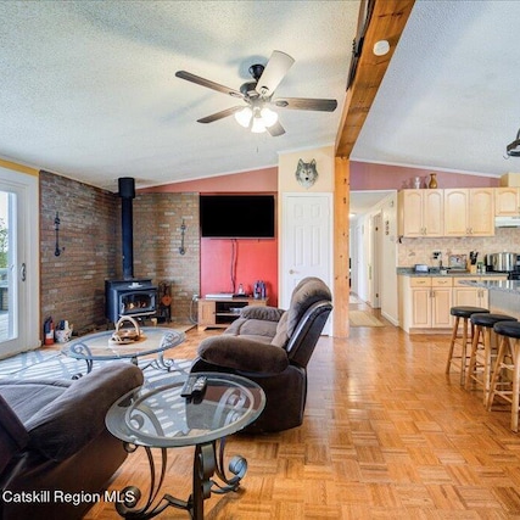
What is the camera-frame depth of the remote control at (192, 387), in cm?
153.7
